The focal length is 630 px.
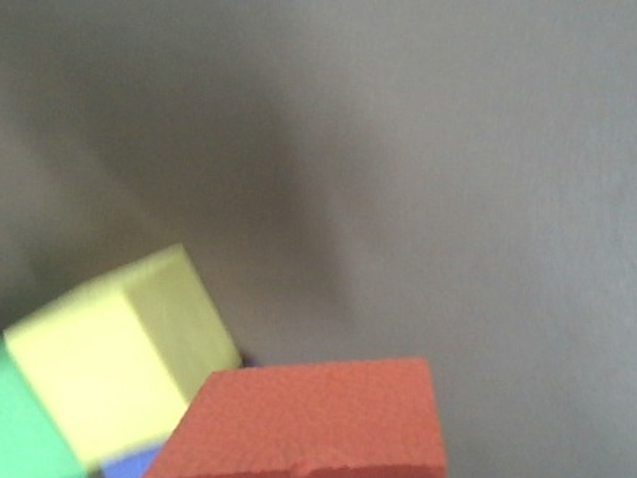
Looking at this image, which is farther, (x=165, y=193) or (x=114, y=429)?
(x=165, y=193)

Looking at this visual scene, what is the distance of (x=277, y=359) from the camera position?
0.299 meters

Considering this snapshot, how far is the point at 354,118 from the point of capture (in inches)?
10.35

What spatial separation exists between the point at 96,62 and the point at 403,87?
5.09 inches

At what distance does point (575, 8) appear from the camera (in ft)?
0.778

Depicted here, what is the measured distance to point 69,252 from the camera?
0.304 meters

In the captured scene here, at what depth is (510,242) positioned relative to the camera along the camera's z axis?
0.264 m

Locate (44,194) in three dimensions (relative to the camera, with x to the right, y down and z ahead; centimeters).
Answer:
(-12.5, -2.0, 29.8)

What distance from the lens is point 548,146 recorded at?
25.1 cm

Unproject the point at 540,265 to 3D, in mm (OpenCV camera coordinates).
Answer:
(94, 11, 264)

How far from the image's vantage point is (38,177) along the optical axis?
296 mm

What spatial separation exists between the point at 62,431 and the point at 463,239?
185 millimetres

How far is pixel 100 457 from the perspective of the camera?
0.850ft

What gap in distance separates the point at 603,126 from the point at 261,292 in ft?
0.528

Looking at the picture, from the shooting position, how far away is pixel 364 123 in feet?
0.861

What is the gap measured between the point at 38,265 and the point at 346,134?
16.2 cm

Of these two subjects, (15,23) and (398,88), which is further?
(15,23)

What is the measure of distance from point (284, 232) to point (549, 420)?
15.0cm

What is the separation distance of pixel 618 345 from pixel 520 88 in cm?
11.8

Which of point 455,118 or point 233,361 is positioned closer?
point 455,118

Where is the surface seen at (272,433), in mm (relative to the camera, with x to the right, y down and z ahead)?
(-10, 41, 130)
